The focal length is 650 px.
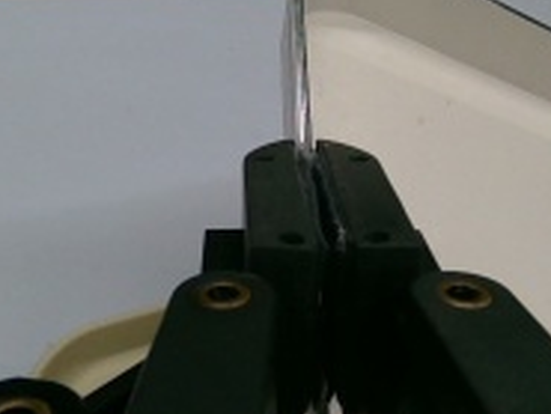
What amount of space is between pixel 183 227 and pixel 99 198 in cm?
3.7

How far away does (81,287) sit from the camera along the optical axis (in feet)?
0.765

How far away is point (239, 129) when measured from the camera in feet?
1.066

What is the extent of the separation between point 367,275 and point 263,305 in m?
0.015

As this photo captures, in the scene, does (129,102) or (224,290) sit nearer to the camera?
(224,290)

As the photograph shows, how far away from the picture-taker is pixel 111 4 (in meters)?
0.380

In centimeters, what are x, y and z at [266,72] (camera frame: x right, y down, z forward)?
(-0.5, -7.7, 37.0)

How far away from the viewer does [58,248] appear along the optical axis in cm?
24.2

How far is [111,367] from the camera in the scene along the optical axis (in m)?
0.210

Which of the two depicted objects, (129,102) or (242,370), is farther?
(129,102)

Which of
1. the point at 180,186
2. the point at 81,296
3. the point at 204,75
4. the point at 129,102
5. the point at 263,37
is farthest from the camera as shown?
the point at 263,37

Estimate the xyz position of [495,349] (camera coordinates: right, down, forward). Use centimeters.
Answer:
(2.2, 1.4, 6.4)

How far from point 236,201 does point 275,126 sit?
6.5 centimetres

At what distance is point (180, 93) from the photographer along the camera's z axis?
33.4 centimetres

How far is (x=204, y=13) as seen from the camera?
1.320 feet

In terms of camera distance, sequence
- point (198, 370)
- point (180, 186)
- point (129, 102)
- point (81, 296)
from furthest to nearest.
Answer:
point (129, 102) > point (180, 186) > point (81, 296) > point (198, 370)

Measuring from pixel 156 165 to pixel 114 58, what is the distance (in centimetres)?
8.5

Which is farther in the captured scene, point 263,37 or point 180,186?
point 263,37

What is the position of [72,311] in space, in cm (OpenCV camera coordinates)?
(-7.1, 3.6, 22.5)

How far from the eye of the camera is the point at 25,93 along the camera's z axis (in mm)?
301

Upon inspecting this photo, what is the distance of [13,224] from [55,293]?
0.036m

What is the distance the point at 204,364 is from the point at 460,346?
25mm

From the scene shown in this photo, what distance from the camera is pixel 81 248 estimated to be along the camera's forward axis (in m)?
0.246
